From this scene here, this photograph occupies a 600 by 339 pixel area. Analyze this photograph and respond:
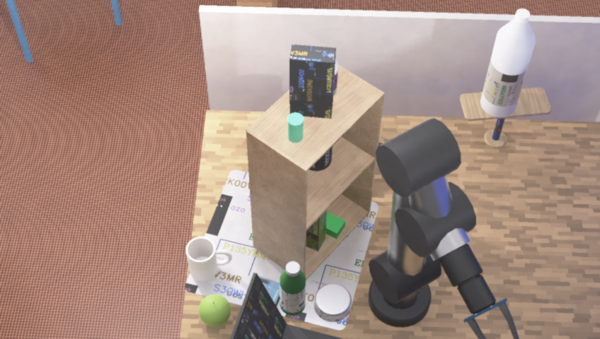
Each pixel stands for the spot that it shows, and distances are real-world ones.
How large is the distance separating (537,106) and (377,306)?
0.654 m

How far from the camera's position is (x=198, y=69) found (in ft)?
12.046

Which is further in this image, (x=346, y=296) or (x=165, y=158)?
(x=165, y=158)

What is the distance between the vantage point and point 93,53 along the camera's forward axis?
3717 mm

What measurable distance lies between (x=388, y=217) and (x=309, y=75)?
61.5 centimetres

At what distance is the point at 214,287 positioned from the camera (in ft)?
7.319

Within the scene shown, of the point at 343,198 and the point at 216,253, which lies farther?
the point at 343,198

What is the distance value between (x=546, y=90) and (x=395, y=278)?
34.19 inches

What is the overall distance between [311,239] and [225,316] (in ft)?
0.916

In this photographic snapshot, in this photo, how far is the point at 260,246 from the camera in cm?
226.4

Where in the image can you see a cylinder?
(295,128)

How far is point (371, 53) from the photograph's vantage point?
2.511m

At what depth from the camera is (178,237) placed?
10.593 feet

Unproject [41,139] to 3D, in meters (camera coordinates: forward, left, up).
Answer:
(3.468, 0.937, 0.109)

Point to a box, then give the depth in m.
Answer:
(311,80), 1.860 m

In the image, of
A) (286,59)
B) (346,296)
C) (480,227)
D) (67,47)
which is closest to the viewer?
(346,296)

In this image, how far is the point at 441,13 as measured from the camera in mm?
2408

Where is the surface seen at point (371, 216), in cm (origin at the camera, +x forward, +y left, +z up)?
(234.9, -17.4, -11.5)

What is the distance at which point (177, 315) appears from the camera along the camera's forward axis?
3058 mm
